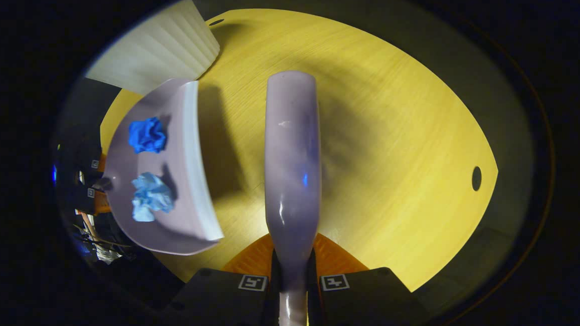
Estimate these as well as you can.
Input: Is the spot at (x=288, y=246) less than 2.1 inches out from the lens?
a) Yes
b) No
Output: b)
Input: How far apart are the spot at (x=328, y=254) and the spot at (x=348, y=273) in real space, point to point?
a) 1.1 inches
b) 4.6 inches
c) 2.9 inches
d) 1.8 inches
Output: a)
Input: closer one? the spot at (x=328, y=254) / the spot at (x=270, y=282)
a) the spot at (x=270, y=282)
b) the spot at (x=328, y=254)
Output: a)
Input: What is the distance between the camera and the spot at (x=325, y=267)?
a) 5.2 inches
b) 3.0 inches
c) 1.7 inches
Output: b)
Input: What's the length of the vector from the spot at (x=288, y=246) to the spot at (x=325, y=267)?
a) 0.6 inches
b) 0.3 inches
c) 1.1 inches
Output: c)
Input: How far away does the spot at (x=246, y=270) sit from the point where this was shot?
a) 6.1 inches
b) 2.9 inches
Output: b)
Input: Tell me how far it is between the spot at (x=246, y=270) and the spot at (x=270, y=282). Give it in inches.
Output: 0.8 inches.
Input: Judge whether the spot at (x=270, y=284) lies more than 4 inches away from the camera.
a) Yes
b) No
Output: b)
